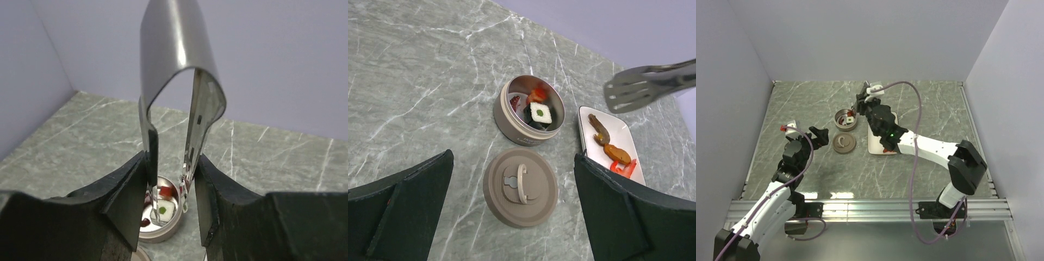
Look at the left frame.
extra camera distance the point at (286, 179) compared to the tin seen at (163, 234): 99 millimeters
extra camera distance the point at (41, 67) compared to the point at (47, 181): 146 millimeters
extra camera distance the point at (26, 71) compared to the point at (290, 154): 104 millimeters
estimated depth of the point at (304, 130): 536 millimeters
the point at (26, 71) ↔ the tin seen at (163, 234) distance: 583 millimeters
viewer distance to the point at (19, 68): 579 millimeters
